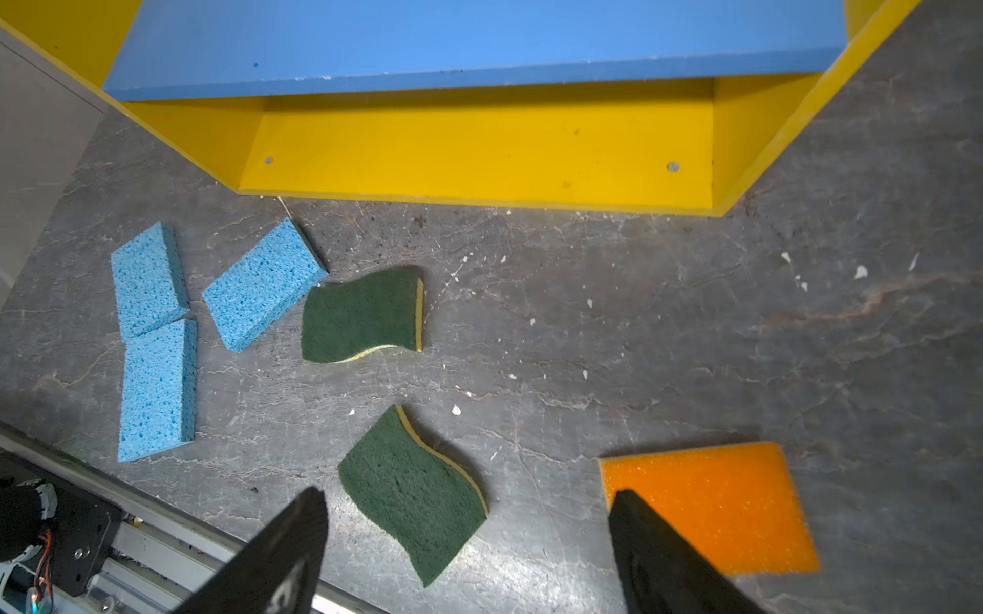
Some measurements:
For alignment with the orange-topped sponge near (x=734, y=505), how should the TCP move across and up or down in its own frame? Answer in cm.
right 17.0 and down 12.0
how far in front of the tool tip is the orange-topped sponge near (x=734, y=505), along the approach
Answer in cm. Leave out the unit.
8.6
